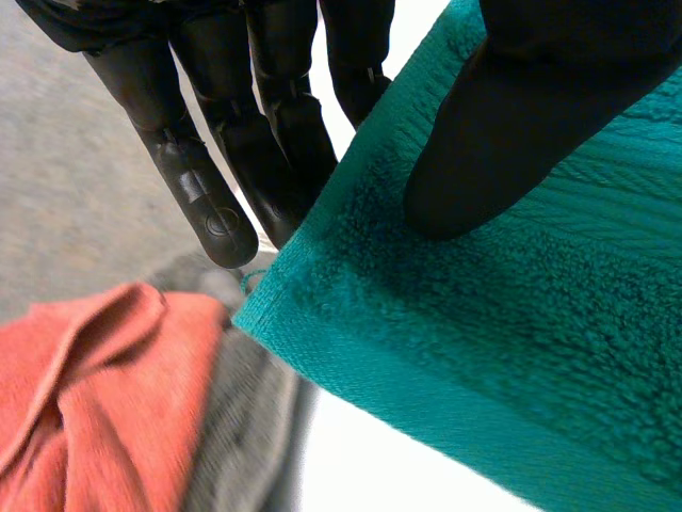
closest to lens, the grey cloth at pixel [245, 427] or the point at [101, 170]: grey cloth at pixel [245, 427]
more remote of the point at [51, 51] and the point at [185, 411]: point at [51, 51]
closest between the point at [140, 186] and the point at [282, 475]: point at [282, 475]
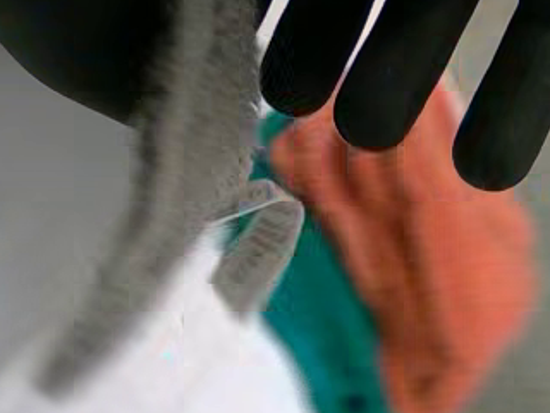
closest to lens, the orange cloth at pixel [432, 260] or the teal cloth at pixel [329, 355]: orange cloth
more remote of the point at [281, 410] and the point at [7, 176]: point at [281, 410]
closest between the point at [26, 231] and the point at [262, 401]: point at [26, 231]
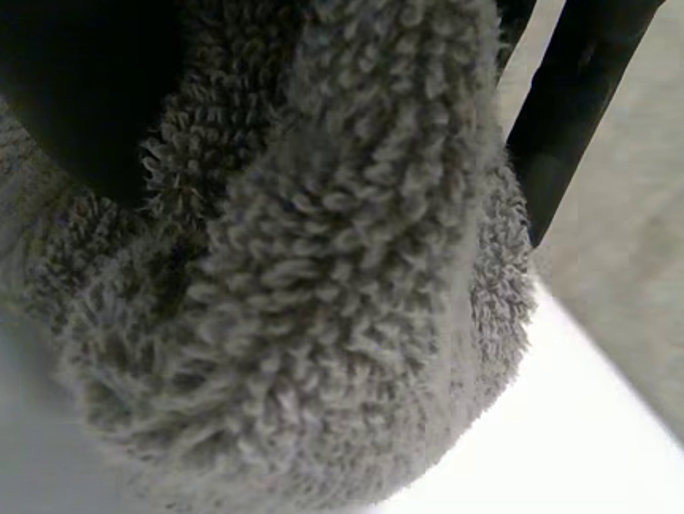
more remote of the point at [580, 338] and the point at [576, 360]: point at [580, 338]
